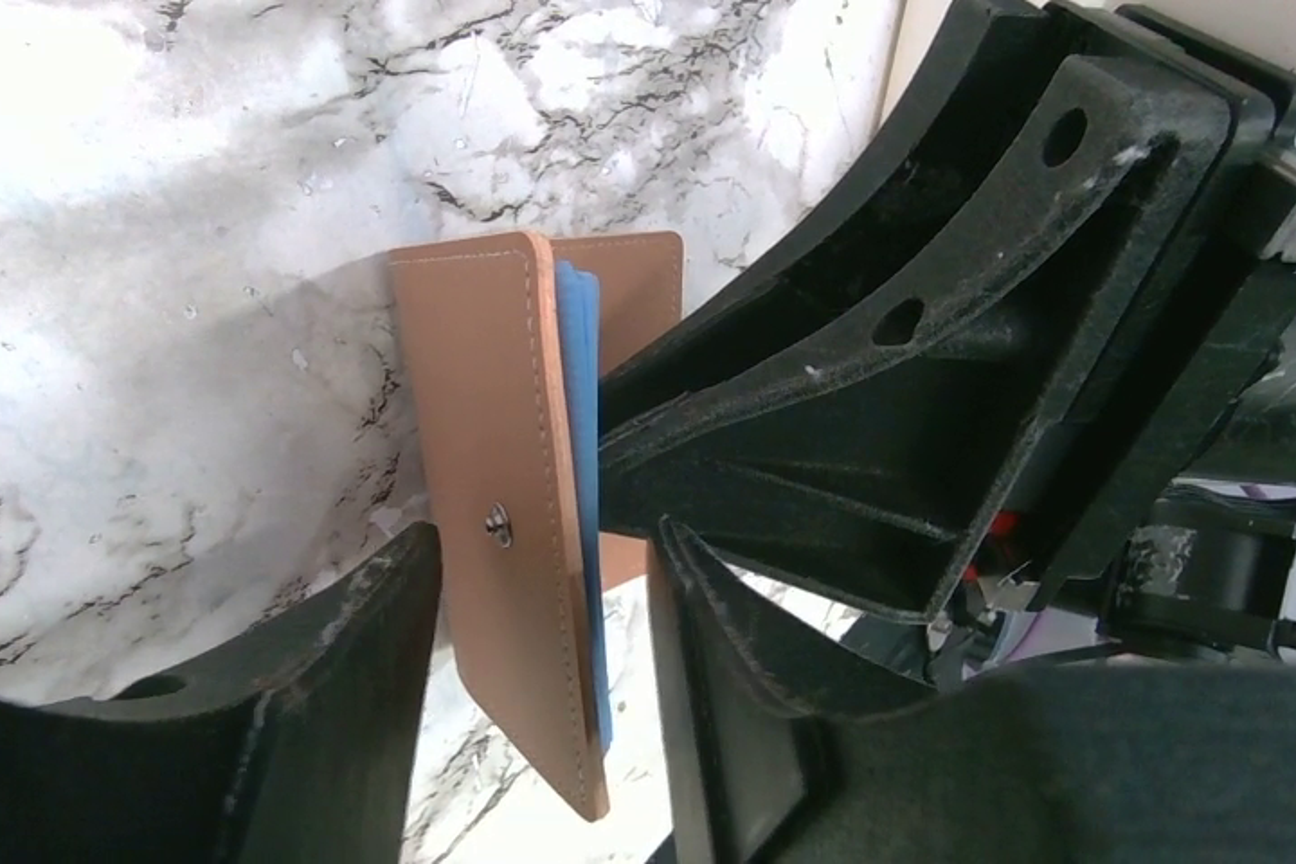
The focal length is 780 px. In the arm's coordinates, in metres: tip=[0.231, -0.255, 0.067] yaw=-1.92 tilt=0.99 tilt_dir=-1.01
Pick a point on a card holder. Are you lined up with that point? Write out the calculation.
Card holder: pixel (474, 287)
Spot straight below the gripper: (496, 524)
Error right in the image ~ -0.012 m
Error up in the image ~ 0.048 m
Image right, in the arm's axes = (cos(yaw), sin(yaw)) = (cos(-1.92), sin(-1.92)) = (-0.342, -0.940)
Image up, in the arm's axes = (-sin(yaw), cos(yaw)) = (0.940, -0.342)
Move = error right * image right + error up * image up = -0.012 * (-0.342, -0.940) + 0.048 * (0.940, -0.342) = (0.049, -0.005) m
Target = tip + move = (0.231, -0.255) + (0.049, -0.005) = (0.280, -0.260) m
Distance to move = sqrt(0.049**2 + (-0.005)**2) = 0.049 m
Lined up (within 0.02 m)? 0.049 >= 0.02, so no
